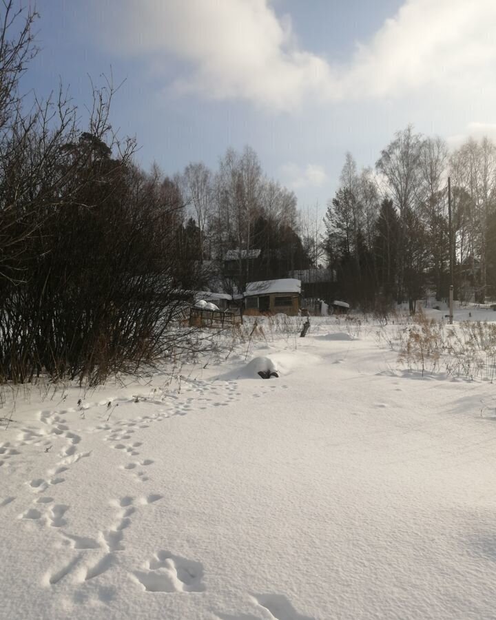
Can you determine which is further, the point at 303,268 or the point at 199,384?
the point at 303,268

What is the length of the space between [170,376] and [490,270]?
27.6 metres

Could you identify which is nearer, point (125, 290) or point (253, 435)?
point (253, 435)

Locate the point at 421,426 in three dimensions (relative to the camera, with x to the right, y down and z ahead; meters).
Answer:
(1.57, 1.06, 3.57)

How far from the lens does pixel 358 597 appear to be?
1.42m

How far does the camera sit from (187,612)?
4.47ft

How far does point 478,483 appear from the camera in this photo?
2.38 meters

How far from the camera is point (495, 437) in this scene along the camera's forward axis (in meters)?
3.30

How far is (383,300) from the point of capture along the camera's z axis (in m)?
26.0

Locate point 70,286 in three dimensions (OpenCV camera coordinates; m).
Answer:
(-2.08, -0.28, 4.62)

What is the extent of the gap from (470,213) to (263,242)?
14096 millimetres

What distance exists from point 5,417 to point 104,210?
255 cm

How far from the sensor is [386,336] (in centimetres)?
1020

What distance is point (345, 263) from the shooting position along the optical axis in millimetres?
32219

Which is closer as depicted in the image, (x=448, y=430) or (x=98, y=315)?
(x=448, y=430)

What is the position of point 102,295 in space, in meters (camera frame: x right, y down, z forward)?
(-1.81, -0.18, 4.90)

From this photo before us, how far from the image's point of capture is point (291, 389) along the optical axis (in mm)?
4984

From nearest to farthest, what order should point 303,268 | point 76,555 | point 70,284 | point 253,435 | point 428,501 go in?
point 76,555 < point 428,501 < point 253,435 < point 70,284 < point 303,268

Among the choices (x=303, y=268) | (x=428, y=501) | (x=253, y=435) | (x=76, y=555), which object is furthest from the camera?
(x=303, y=268)

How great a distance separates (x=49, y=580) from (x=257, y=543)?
2.78 ft

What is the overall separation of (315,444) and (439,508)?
3.92 ft

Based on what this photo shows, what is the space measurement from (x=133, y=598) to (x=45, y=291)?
153 inches

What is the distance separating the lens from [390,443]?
10.4 feet
